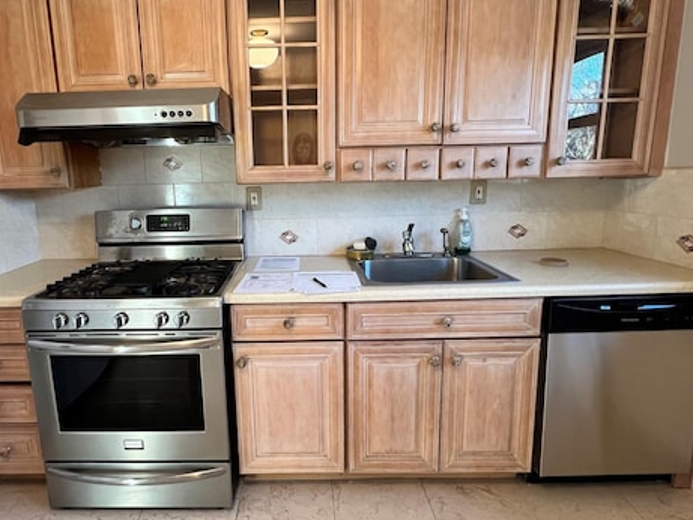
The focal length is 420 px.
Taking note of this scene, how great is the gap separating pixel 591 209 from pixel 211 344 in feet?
6.66

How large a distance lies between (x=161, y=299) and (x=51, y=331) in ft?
1.49

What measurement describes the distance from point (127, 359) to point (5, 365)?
0.54 metres

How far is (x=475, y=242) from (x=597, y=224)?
24.8 inches

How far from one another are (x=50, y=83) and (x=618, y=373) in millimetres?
2646

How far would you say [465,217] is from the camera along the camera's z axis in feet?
7.30

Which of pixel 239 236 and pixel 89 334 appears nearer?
pixel 89 334

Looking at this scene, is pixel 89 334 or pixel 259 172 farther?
pixel 259 172

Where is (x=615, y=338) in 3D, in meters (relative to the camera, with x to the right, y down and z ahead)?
(1.03, 0.30, 1.79)

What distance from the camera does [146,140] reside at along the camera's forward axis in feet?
5.92

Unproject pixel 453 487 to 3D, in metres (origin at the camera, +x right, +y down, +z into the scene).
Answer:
(0.45, 0.99, 1.96)

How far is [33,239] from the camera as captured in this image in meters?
2.05

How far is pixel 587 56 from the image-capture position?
6.11 feet

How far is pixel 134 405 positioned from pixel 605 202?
2456 millimetres

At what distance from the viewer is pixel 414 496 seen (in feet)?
6.22

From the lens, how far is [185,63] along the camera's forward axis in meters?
1.65

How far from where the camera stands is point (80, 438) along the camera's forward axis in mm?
1617

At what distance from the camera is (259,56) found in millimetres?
1711

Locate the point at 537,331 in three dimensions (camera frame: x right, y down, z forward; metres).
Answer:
(0.74, 0.27, 1.78)

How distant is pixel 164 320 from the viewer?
152cm

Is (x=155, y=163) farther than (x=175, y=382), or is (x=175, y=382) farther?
(x=155, y=163)
